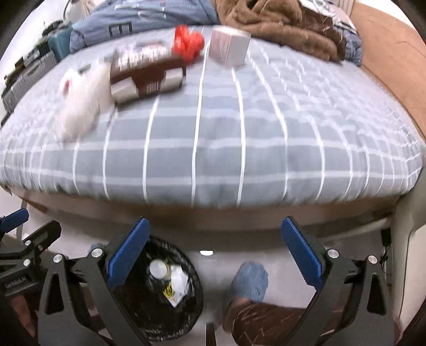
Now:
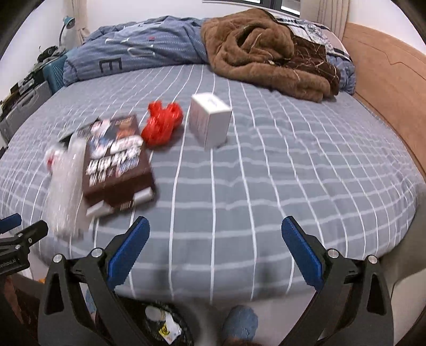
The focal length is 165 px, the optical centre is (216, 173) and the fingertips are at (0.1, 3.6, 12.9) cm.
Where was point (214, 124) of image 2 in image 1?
[235, 45]
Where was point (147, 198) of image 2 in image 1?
[175, 84]
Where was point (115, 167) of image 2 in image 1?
[147, 58]
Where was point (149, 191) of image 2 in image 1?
[180, 73]
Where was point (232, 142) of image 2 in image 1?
[249, 67]
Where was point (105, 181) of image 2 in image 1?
[137, 65]
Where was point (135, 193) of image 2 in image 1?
[167, 71]
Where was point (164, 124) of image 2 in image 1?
[189, 44]
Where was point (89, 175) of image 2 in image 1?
[119, 66]
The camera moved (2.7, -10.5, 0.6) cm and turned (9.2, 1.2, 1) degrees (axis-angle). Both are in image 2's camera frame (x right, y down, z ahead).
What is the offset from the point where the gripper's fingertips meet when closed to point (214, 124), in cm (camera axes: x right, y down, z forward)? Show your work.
In image 1: (235, 45)
Lens distortion: too large to triangulate
Depth: about 24.2 cm
Right of the camera: about -0.3 cm
Down from the camera: about -7.6 cm
Offset = (right, down, depth) - fingertips = (-0.3, -7.6, 24.2) - (0.1, 3.6, 12.9) = (-0.4, -11.2, 11.3) cm
Between the fingers? no
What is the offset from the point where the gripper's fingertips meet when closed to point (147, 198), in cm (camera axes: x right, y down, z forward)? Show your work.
In image 1: (175, 84)
Lens distortion: too large to triangulate
Depth: about 17.4 cm
Right of the camera: about -7.8 cm
Down from the camera: about 2.8 cm
Offset = (right, down, depth) - fingertips = (-7.8, 2.8, 17.4) - (0.1, 3.6, 12.9) = (-7.9, -0.8, 4.5) cm
Between the fingers? no
